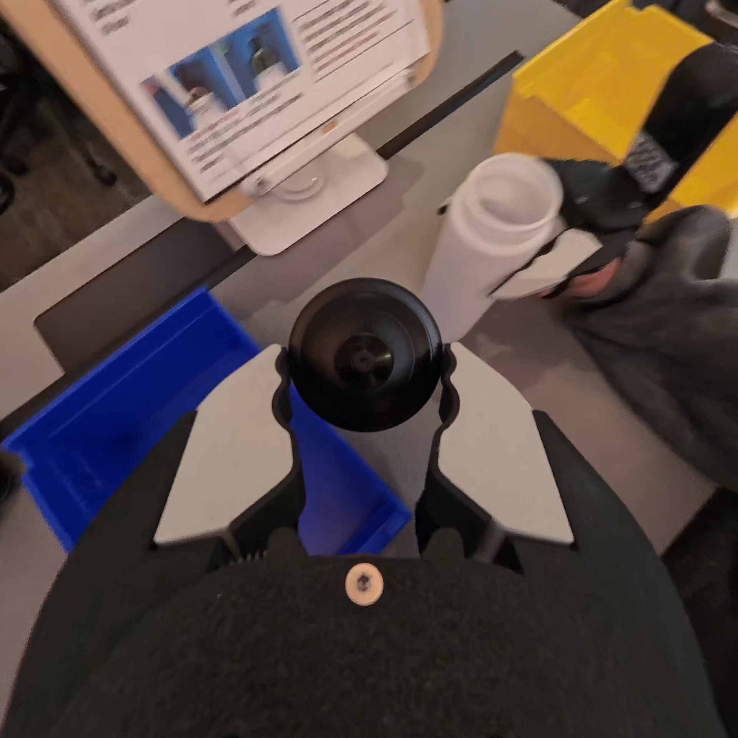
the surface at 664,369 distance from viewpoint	34.4 cm
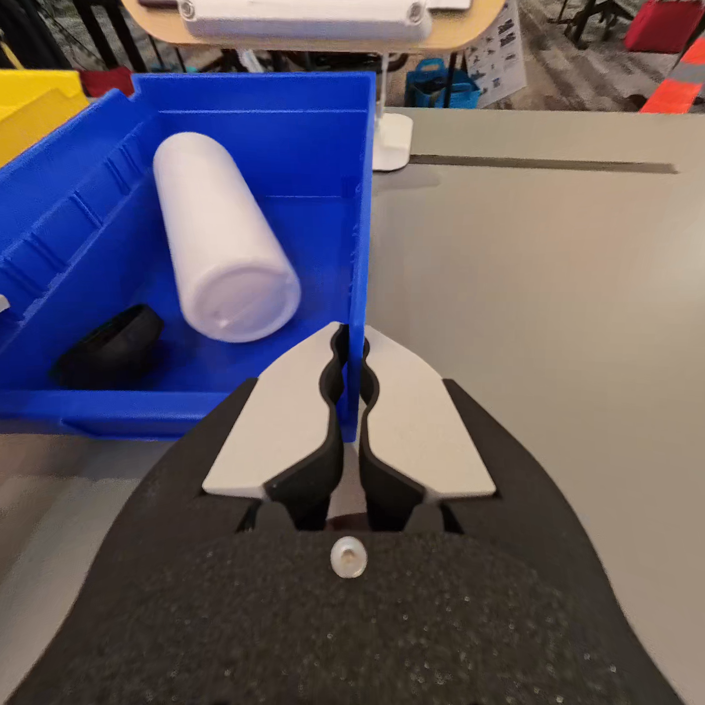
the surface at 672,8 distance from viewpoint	251.9 cm
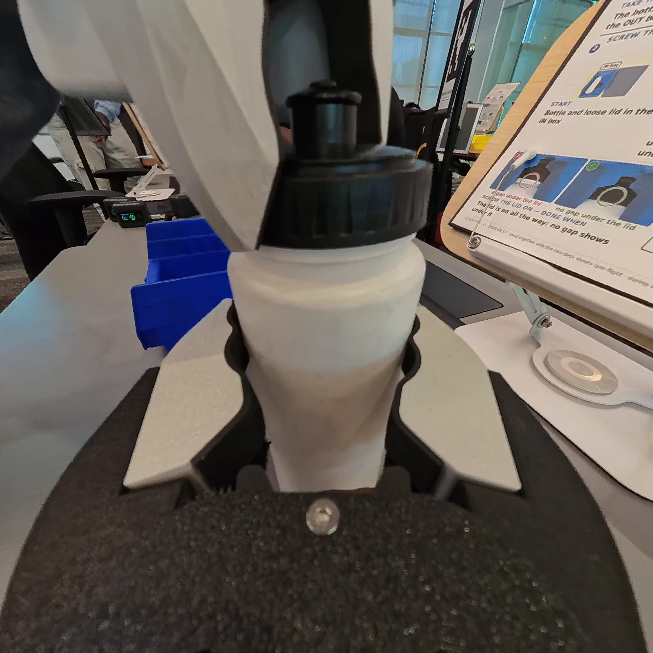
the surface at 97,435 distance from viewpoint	6.6 cm
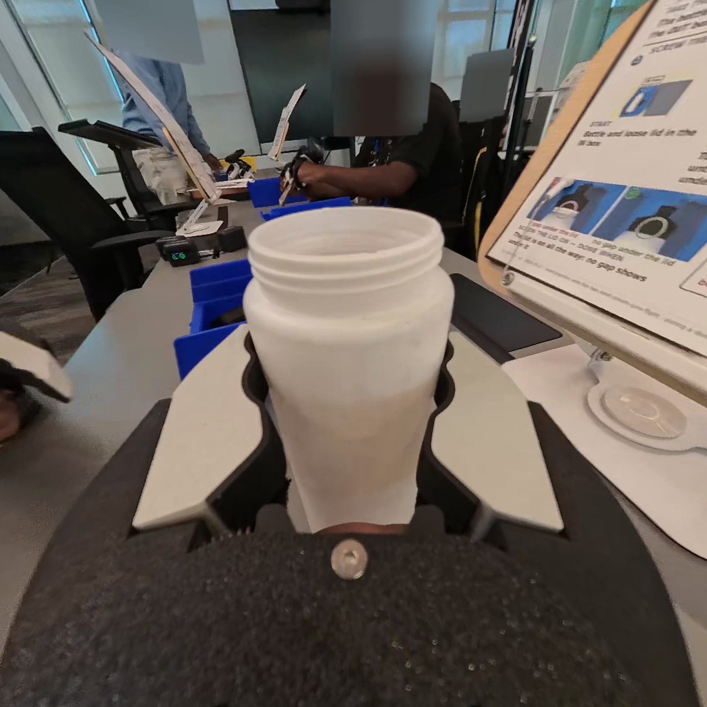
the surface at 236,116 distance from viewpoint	409.8 cm
